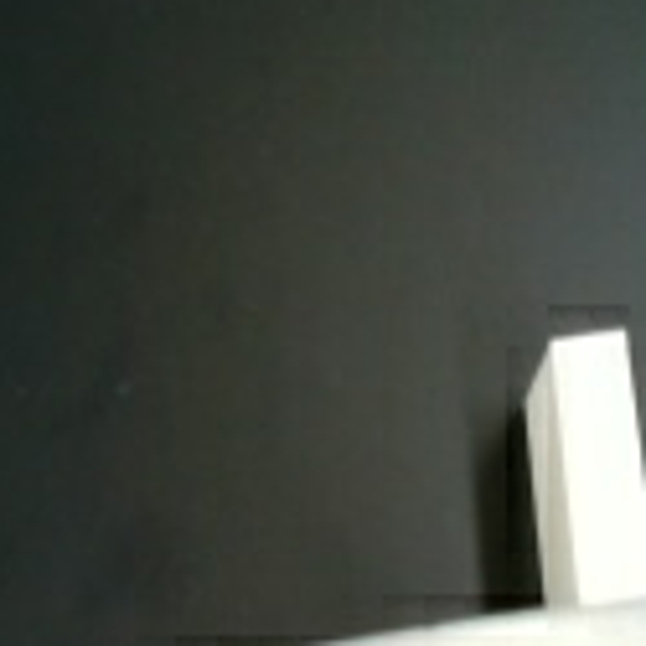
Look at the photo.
sensor-to-spot at (162, 105) distance:
10 inches
the spot at (323, 478) z-depth:
9 inches
true distance the spot at (555, 214) to the spot at (162, 105):
5 inches
the spot at (348, 245) distance from viewpoint:
10 inches
estimated depth of the spot at (555, 214):
10 inches
